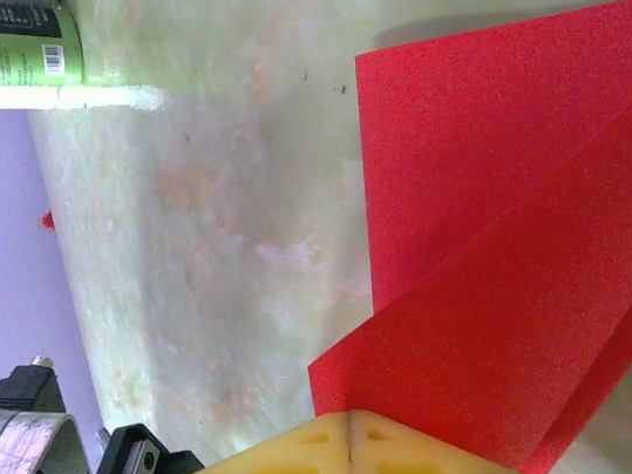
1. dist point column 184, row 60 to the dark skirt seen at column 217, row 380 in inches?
I can't tell, because I don't see any dark skirt.
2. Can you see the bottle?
Yes
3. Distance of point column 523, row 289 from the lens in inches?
Roughly 2.7 inches.
